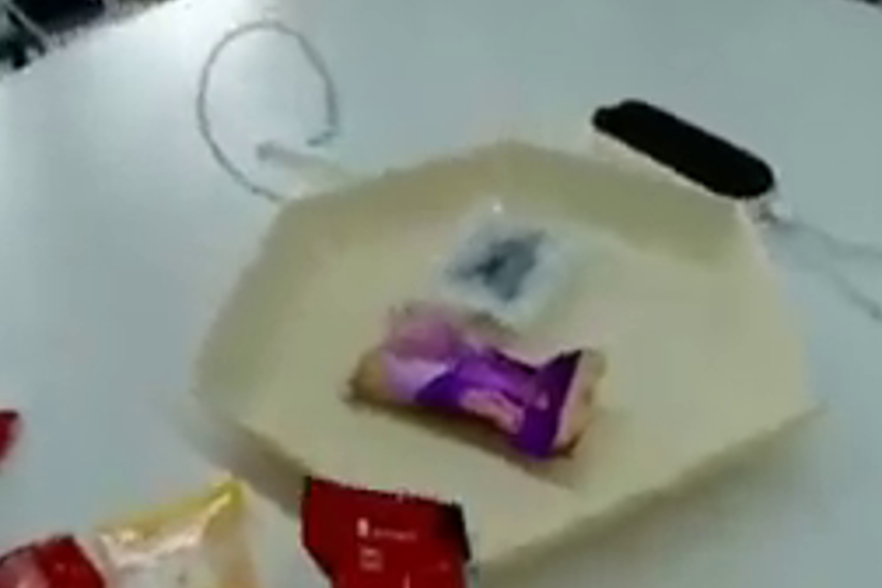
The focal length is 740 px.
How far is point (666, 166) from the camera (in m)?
0.361
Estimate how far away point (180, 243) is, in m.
0.365
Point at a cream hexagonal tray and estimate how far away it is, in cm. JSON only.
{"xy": [670, 288], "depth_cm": 28.7}
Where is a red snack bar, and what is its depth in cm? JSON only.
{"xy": [40, 586], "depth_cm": 20.3}
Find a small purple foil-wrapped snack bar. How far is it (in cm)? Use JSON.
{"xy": [439, 365], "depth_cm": 24.2}
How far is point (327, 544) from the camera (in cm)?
13.8
